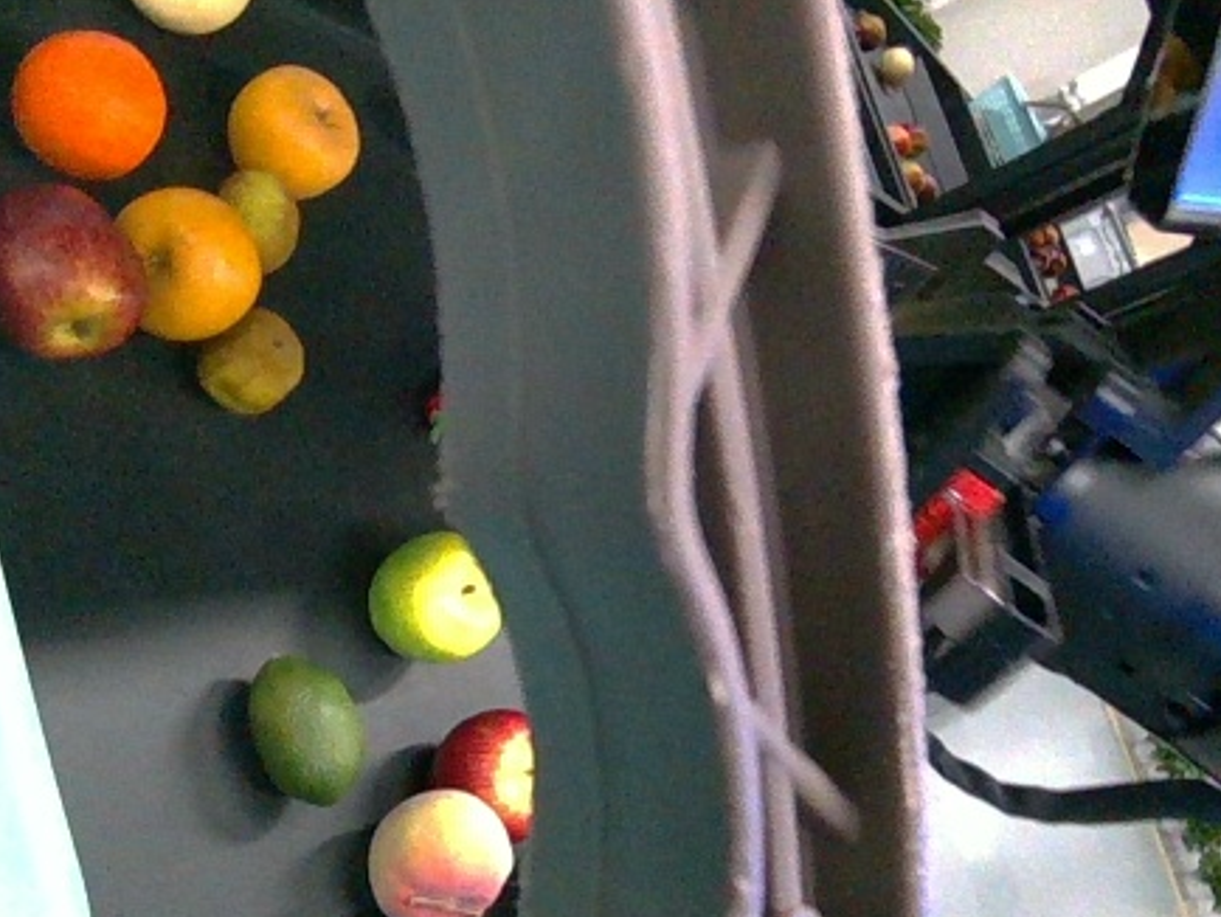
### Does a 2 inches opening suffice to grasp the orange fruit located at 91,105 across its width? Reply YES or NO.
NO

### depth from camera for the orange fruit located at 91,105
The orange fruit located at 91,105 appears at a camera distance of 22.8 inches.

